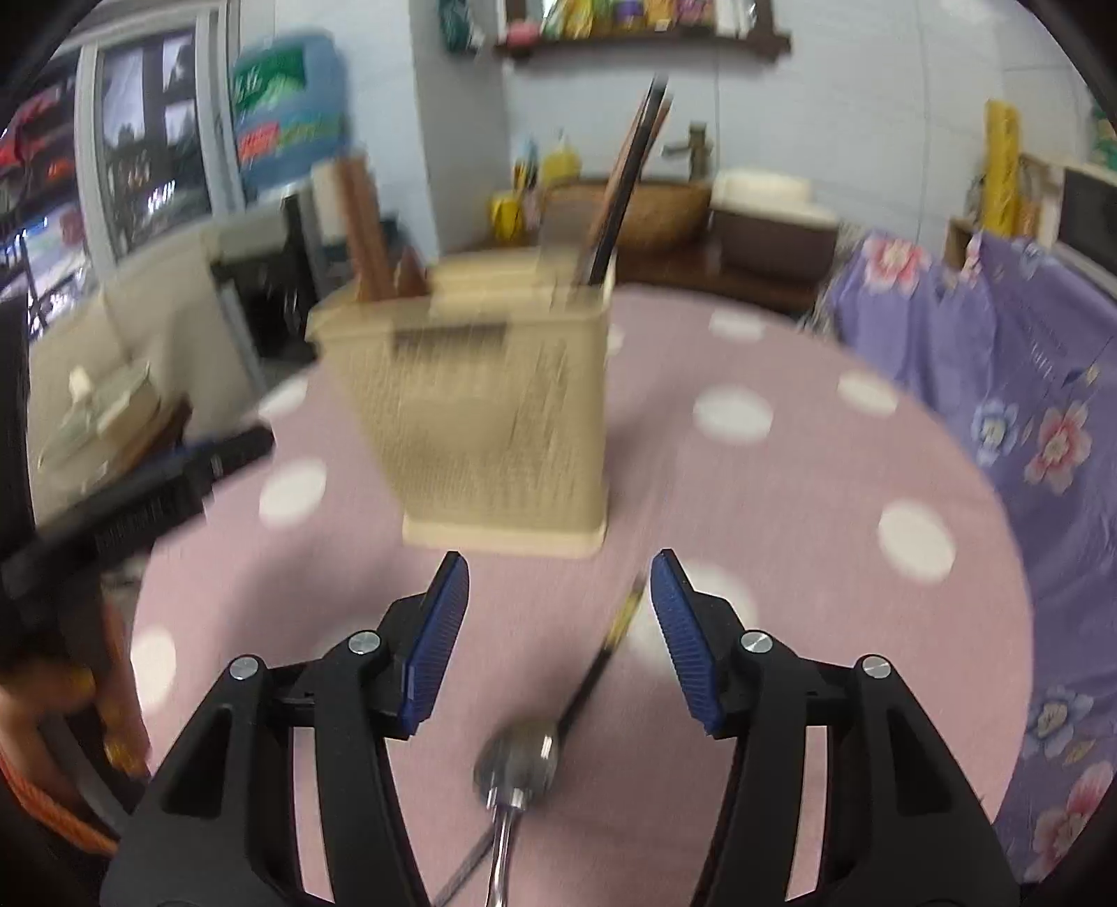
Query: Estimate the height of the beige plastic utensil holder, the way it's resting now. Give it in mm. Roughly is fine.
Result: 153
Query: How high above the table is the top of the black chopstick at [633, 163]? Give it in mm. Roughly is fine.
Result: 242
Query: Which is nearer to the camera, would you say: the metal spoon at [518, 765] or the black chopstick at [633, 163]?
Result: metal spoon
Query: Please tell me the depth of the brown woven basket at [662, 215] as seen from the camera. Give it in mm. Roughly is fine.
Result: 689
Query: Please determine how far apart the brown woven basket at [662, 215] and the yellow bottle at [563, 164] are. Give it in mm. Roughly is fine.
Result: 461
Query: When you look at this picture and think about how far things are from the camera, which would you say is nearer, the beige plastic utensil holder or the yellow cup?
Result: beige plastic utensil holder
